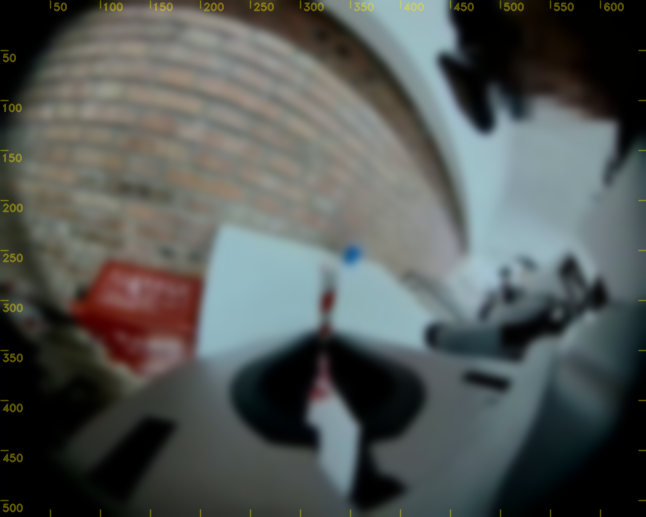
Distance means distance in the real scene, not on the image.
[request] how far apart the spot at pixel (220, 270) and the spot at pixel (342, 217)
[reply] I get 485 millimetres.
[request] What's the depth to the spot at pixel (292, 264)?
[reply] Approximately 430 millimetres.
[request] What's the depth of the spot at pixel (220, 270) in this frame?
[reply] 271 millimetres.
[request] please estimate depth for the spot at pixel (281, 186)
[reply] That's 438 millimetres.
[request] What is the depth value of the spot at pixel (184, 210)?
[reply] 342 millimetres, roughly.
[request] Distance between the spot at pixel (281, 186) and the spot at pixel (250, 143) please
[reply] Roughly 150 millimetres.
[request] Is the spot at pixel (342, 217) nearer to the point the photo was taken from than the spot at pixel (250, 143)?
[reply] no
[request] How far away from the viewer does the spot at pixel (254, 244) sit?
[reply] 413 millimetres or so.
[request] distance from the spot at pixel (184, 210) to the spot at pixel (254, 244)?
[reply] Close to 240 millimetres.
